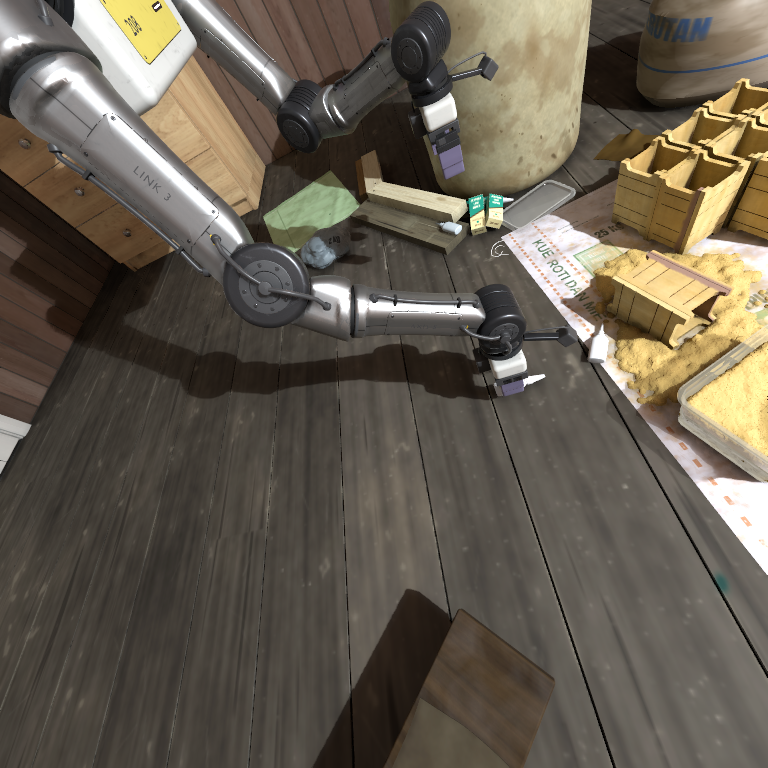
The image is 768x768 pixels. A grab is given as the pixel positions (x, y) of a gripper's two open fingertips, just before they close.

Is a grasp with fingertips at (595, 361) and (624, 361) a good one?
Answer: No

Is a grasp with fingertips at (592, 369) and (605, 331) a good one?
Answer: No

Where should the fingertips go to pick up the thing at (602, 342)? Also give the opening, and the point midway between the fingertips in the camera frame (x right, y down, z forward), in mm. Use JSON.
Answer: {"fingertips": [[584, 344], [614, 346]], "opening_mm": 49, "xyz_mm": [411, -73, 667]}

